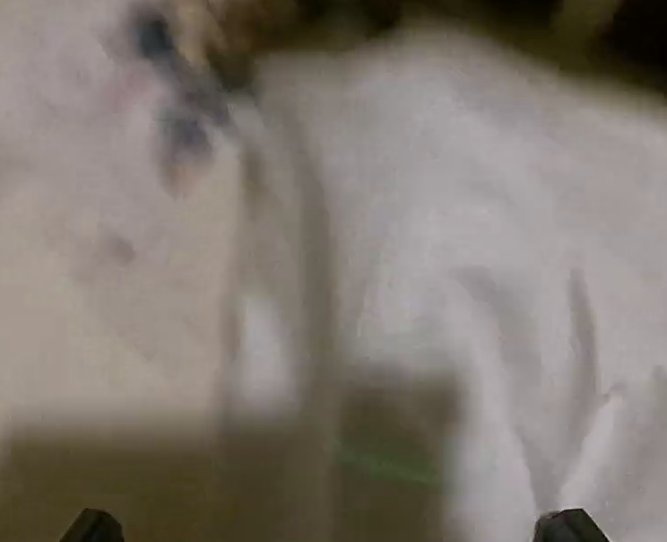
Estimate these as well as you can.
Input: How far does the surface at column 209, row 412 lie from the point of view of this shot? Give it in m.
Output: 0.141 m
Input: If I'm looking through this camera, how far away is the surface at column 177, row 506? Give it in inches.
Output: 5.1 in
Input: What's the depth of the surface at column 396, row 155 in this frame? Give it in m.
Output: 0.167 m
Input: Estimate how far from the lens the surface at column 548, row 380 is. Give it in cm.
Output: 13.0 cm
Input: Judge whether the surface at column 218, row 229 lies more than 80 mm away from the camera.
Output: yep
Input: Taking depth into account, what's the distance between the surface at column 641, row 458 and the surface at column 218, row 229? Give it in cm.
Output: 13.6 cm
